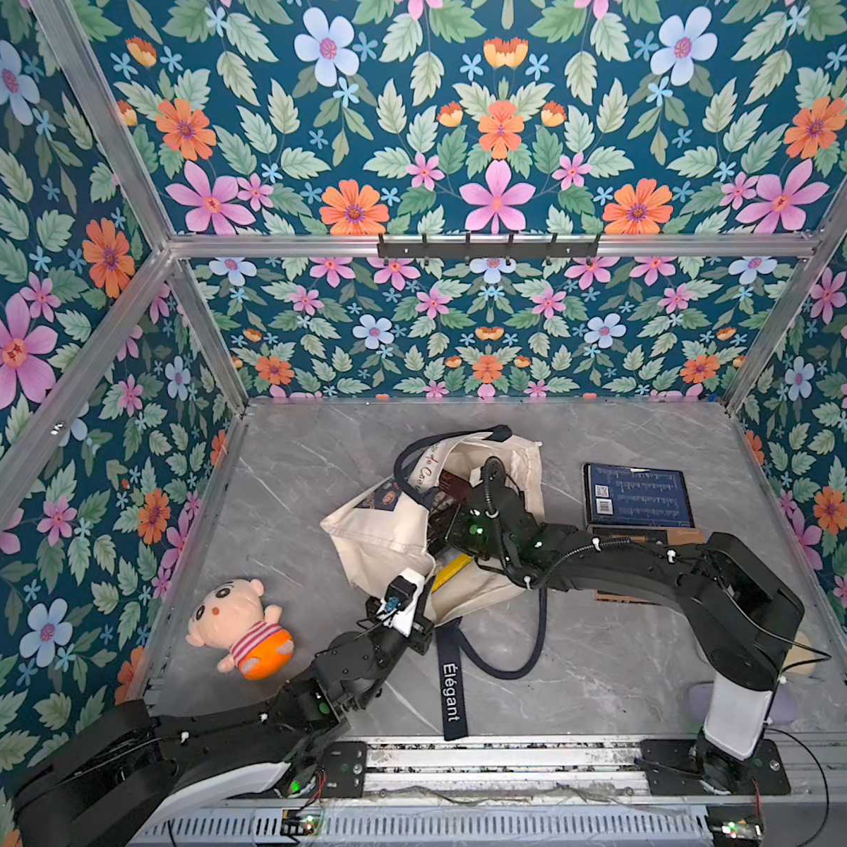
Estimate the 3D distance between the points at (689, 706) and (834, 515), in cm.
46.3
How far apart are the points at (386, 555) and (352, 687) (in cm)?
24.1
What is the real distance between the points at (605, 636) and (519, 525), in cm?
32.8
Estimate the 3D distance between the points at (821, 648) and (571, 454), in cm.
55.3
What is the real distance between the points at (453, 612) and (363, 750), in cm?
23.6
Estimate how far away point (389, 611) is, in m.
0.722
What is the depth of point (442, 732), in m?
0.785
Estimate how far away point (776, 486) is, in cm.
111.8
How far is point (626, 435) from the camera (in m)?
1.168
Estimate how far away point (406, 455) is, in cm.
85.6
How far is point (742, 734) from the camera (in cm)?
60.2
